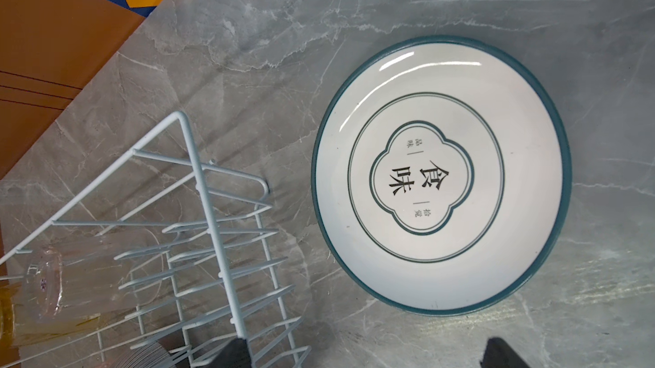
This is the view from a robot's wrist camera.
Operator: What's the range from the camera to the plate?
Robot: 21.4 centimetres from the camera.
Operator: Measure the width of the plate from the image.
Robot: 17.9 centimetres, roughly.
